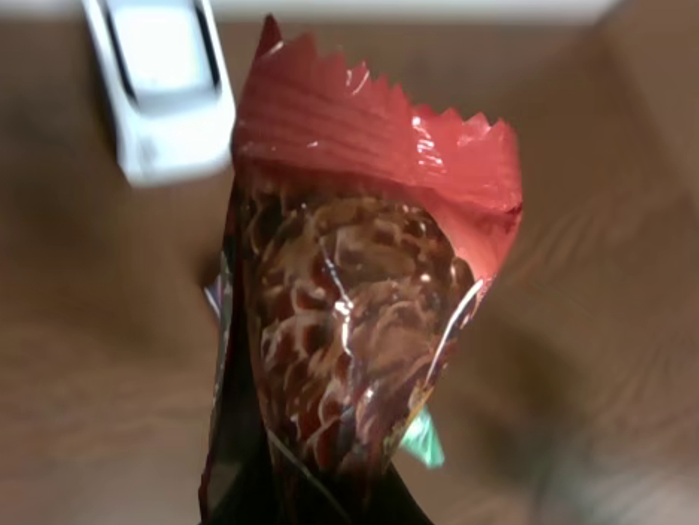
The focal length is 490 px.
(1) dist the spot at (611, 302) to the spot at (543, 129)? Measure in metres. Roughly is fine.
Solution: around 0.25 metres
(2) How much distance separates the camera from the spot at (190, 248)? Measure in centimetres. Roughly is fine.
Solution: around 39 centimetres
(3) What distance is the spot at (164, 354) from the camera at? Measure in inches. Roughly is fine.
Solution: around 14 inches
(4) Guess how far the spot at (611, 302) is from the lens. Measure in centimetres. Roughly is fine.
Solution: around 64 centimetres
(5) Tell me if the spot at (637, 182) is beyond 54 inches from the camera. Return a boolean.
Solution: false
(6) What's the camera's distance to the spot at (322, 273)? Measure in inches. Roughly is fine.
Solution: around 3 inches
